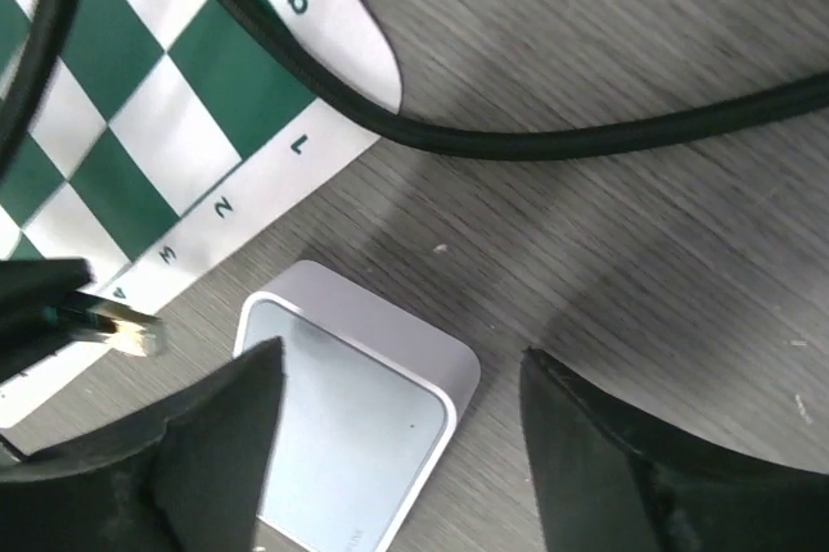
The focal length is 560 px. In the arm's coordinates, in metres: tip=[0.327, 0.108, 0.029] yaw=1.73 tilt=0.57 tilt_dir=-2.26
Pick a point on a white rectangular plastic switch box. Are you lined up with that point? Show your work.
White rectangular plastic switch box: pixel (383, 376)
Going straight down, the gripper lands at: (396, 354)
Error right in the image ~ -0.002 m
Error up in the image ~ -0.005 m
Image right, in the arm's axes = (cos(yaw), sin(yaw)) = (cos(1.73), sin(1.73)) = (-0.159, 0.987)
Image up, in the arm's axes = (-sin(yaw), cos(yaw)) = (-0.987, -0.159)
Move = error right * image right + error up * image up = -0.002 * (-0.159, 0.987) + (-0.005) * (-0.987, -0.159) = (0.005, -0.001) m
New position = tip + move = (0.327, 0.108) + (0.005, -0.001) = (0.332, 0.107) m
Distance to move = sqrt(0.005**2 + (-0.001)**2) = 0.005 m
Lined up (within 0.02 m)? 0.005 < 0.02, so yes
